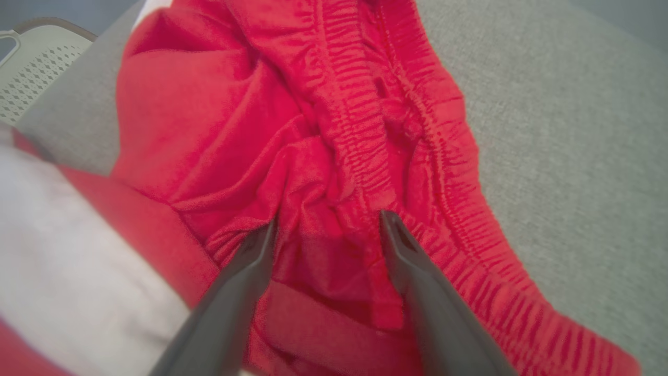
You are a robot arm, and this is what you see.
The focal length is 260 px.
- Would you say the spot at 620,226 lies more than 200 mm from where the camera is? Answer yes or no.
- no
